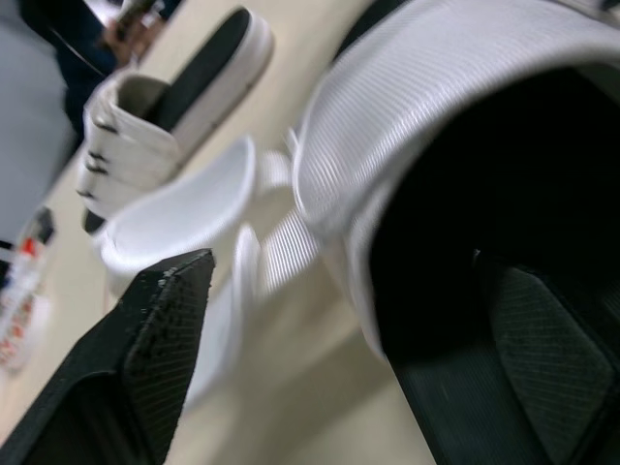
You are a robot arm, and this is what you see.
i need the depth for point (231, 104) Around 12.1 in
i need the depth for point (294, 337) Around 6.1 in
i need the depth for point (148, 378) Around 2.4 in
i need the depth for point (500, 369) Around 3.3 in
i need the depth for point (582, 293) Around 2.6 in
